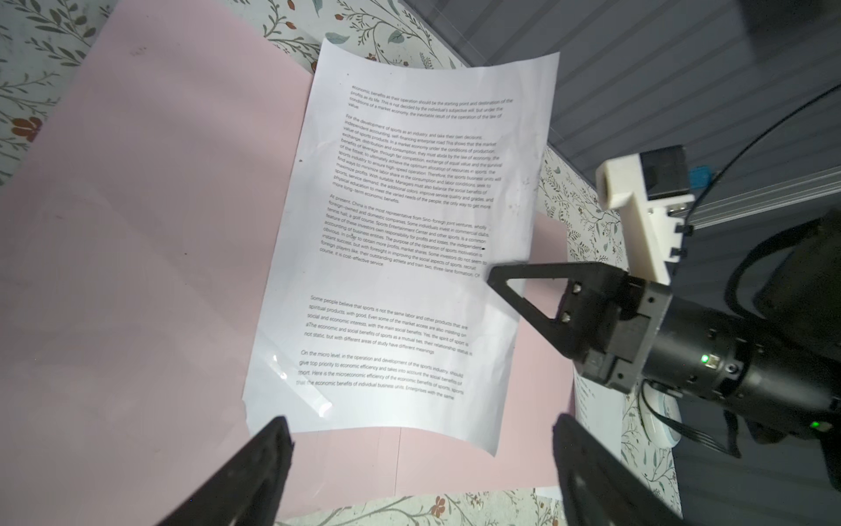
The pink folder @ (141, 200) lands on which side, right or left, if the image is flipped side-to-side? right
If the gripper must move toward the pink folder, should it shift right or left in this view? left
